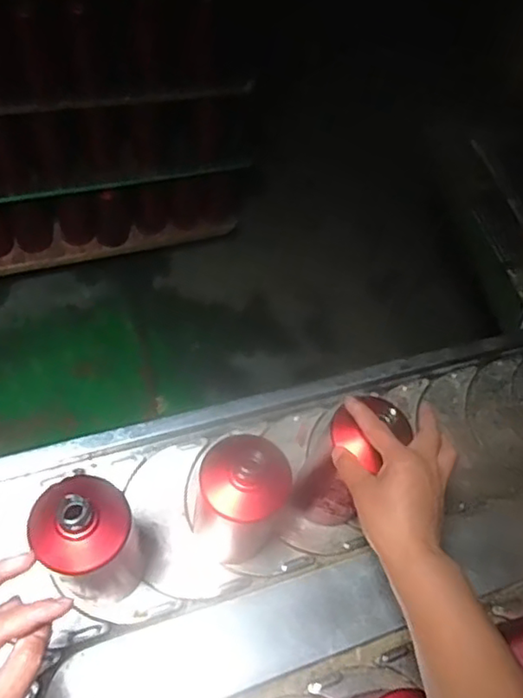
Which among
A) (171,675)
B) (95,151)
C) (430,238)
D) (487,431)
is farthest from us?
(430,238)

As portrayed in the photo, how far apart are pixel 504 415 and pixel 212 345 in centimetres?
90.0

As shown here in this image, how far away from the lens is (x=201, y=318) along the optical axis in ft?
5.42

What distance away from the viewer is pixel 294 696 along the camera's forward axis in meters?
0.61

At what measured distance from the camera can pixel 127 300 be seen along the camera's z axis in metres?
1.62

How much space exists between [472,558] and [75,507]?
1.470 feet

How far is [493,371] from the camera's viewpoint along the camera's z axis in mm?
826

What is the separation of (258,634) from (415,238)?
3.855 ft

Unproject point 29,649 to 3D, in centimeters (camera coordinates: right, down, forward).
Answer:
(-13.9, 18.0, 37.1)

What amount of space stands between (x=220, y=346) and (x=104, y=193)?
449 millimetres

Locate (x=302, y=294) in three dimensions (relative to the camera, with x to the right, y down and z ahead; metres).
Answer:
(0.106, -0.140, 1.593)

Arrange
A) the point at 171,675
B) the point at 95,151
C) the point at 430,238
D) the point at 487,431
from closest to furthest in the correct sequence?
the point at 171,675 → the point at 487,431 → the point at 95,151 → the point at 430,238

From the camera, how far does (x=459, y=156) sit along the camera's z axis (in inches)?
59.35

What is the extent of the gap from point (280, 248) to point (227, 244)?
0.14m

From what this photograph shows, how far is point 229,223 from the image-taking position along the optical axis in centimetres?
163.4

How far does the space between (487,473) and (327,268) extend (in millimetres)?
970

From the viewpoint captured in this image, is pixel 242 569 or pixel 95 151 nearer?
pixel 242 569

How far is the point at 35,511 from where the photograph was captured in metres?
0.51

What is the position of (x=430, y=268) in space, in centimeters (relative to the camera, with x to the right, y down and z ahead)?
(42.9, -20.3, 156.6)

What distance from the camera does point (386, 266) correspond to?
161.9 centimetres

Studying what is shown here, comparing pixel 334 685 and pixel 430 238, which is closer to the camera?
pixel 334 685

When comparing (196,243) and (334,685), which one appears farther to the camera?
(196,243)

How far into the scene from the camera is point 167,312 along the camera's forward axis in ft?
5.39
